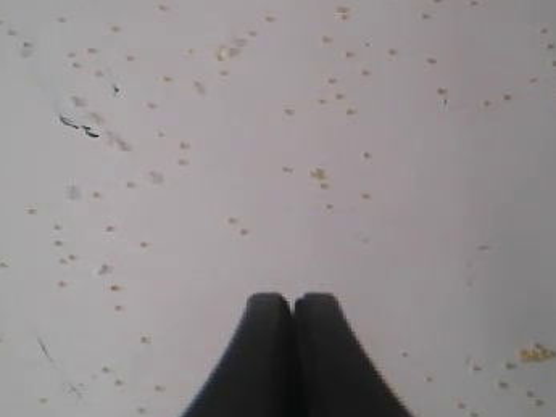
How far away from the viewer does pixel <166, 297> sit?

0.247 m

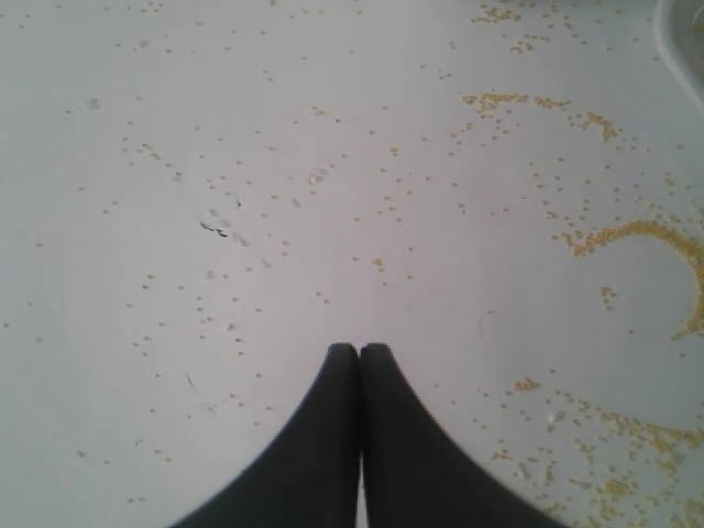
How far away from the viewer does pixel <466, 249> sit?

0.239 m

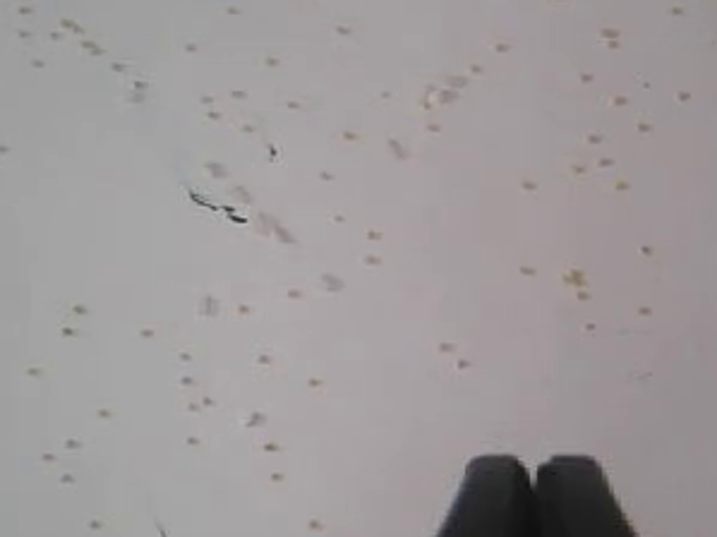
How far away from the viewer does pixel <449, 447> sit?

0.243 m

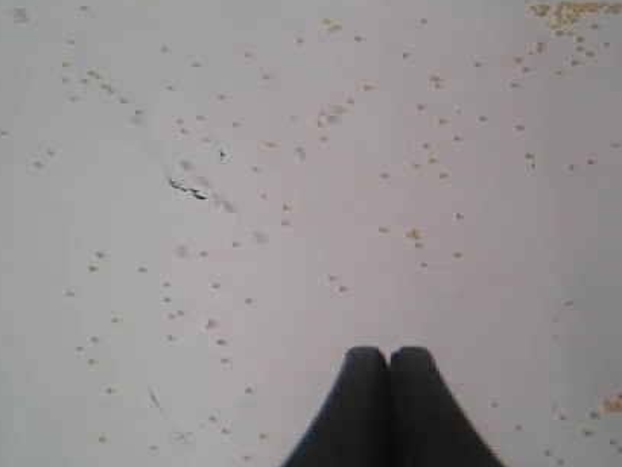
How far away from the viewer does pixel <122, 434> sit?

0.256 m

